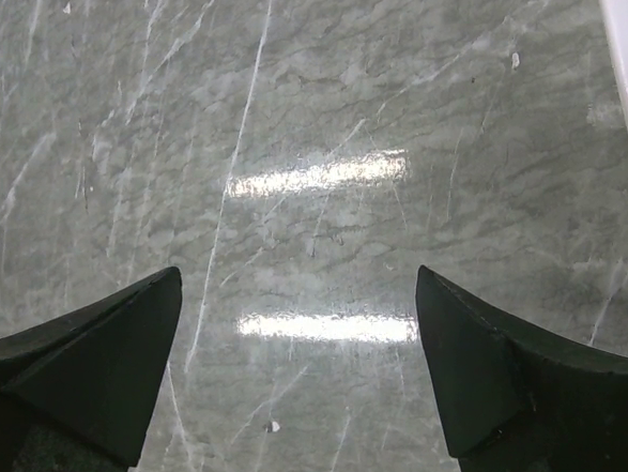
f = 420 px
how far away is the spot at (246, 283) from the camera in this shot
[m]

~0.290 m

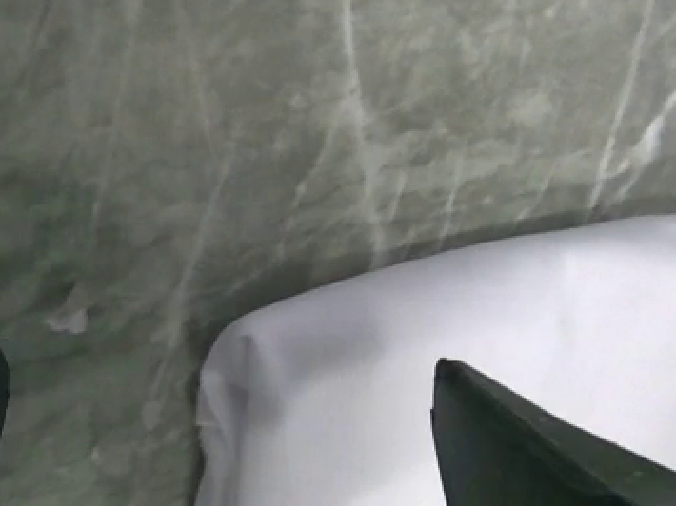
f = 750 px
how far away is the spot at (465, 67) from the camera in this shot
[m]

~0.222 m

